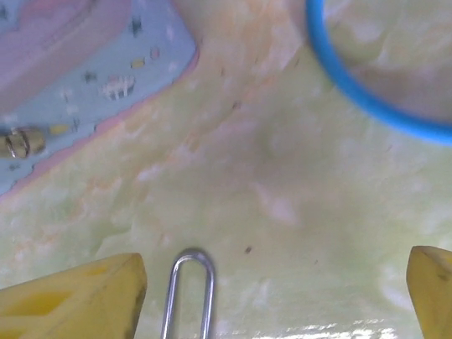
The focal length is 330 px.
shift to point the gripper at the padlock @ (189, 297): Left: 2 in, down: 3 in.
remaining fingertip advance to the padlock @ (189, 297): 2 in.
